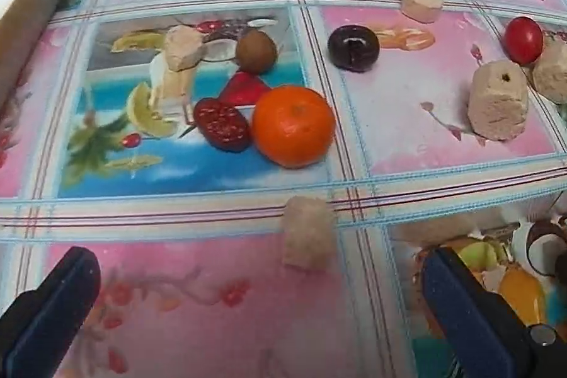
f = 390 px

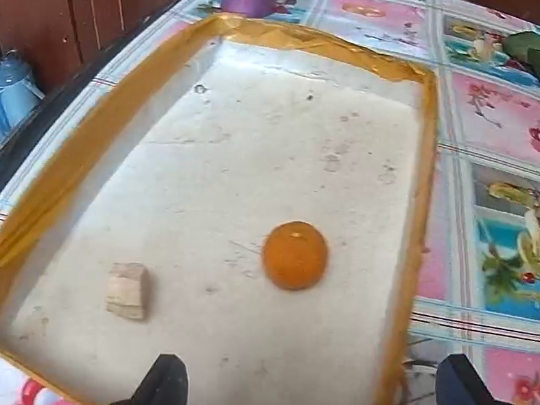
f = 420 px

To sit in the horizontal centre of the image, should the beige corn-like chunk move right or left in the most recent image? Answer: Right.
